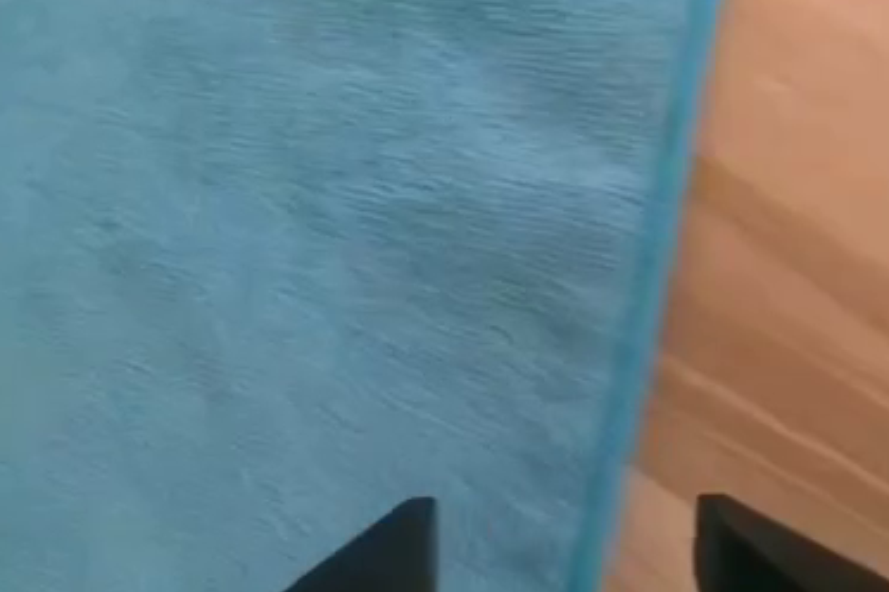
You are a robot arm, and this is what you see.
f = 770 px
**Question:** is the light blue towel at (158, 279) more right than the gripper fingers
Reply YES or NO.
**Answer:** NO

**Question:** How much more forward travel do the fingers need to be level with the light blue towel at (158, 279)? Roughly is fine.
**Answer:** 6 cm

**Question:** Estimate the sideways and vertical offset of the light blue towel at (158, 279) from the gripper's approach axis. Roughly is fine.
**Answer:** left: 8 cm, up: 2 cm

